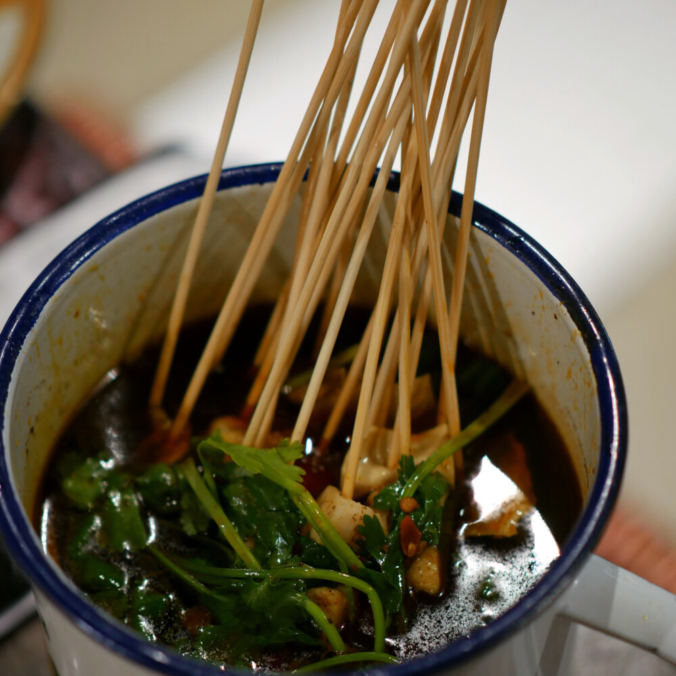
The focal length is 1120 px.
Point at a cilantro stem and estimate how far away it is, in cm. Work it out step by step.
Location: (301, 574)
Edges: (175, 556), (382, 607)
Span in the image = √((382 − 175)² + (607 − 556)²) = 213 px
Actual span ≈ 4.9 cm
Distance from the camera = focal length × actual span ÷ span in the image = 1120 × 4.9 ÷ 213 = 25.8 cm
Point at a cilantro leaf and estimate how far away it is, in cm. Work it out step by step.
Location: (263, 460)
Edges: (201, 442), (304, 473)
Span in the image = √((304 − 201)² + (473 − 442)²) = 108 px
Actual span ≈ 2.6 cm
Distance from the camera = focal length × actual span ÷ span in the image = 1120 × 2.6 ÷ 108 = 27.0 cm
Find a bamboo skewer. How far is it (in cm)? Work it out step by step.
Location: (435, 247)
Edges: (414, 44), (454, 434)
Span in the image = √((454 − 414)² + (434 − 44)²) = 392 px
Actual span ≈ 9.0 cm
Distance from the camera = focal length × actual span ÷ span in the image = 1120 × 9.0 ÷ 392 = 25.7 cm
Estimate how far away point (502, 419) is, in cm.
30.5
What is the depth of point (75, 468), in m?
0.292
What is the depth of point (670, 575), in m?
0.341
